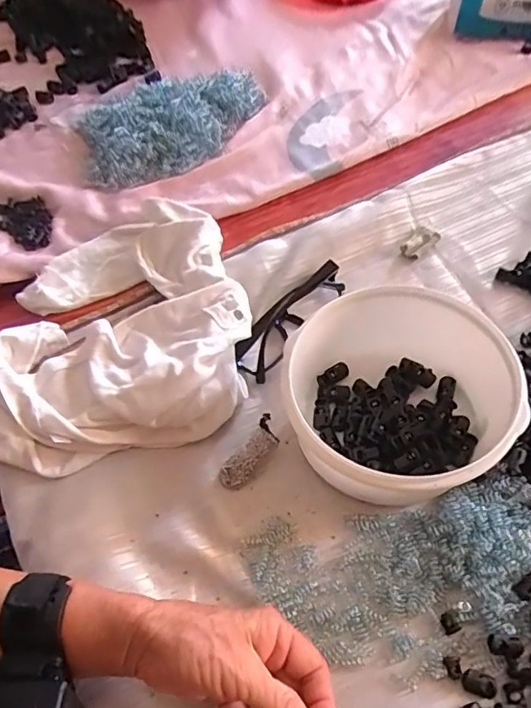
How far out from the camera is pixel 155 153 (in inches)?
25.67

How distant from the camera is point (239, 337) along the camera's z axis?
0.434 meters

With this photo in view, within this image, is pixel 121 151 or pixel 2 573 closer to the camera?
pixel 2 573

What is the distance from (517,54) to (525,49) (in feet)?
0.038

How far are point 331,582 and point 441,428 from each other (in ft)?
0.484

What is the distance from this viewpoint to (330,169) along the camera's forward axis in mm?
612

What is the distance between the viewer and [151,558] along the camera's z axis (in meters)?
0.360

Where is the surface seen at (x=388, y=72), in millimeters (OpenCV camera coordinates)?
(149, -331, 718)

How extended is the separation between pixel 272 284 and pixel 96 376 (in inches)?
7.32

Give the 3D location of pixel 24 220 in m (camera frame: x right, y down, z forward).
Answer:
(-0.273, -0.139, 0.610)

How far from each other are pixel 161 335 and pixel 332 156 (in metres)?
0.320

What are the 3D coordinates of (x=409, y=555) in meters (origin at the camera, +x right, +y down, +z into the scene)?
(0.102, 0.147, 0.347)

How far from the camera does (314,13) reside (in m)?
0.877

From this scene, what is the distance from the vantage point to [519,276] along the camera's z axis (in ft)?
1.633

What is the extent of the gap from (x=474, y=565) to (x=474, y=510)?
0.129ft

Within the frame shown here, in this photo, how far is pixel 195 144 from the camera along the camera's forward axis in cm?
65.6

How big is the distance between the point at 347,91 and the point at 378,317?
0.410m

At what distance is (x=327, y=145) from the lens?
2.124 ft

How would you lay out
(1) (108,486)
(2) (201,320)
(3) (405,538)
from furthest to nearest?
(2) (201,320), (1) (108,486), (3) (405,538)

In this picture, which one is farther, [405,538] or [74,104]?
[74,104]

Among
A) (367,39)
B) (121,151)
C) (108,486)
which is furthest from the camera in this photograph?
(367,39)

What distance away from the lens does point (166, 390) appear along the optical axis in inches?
15.31

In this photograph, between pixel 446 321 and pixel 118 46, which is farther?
pixel 118 46
